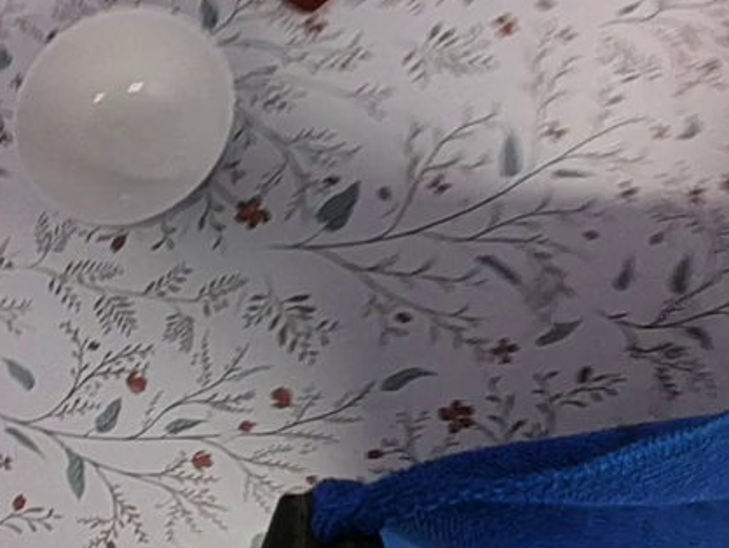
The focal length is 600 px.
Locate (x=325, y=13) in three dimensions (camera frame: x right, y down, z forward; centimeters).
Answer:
(-2.6, -17.9, 38.1)

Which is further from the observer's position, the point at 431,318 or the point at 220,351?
the point at 431,318

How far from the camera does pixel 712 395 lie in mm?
376

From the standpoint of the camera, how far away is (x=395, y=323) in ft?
1.154

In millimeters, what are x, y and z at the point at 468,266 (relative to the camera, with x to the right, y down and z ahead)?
(64, -4, 365)

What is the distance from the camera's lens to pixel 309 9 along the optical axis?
374 millimetres

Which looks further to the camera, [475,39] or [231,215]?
[475,39]

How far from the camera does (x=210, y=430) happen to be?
325mm

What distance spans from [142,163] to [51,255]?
0.265ft

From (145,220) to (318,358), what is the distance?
13.1cm

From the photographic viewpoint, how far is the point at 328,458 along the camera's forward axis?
13.09 inches

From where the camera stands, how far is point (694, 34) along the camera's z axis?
0.433 meters

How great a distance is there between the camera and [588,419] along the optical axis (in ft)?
1.179

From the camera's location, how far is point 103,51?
33.1 cm

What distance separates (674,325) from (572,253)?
3.72 inches

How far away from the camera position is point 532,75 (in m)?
0.397

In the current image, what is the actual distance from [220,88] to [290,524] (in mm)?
313

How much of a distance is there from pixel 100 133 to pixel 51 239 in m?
0.073

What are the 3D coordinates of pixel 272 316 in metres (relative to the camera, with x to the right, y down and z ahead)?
(-0.053, 0.025, 0.342)

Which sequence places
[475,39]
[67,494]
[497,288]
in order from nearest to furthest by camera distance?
1. [67,494]
2. [497,288]
3. [475,39]

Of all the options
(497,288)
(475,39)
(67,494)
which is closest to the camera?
(67,494)

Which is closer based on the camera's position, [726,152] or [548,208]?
[548,208]

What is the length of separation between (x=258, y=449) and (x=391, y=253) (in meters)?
0.139
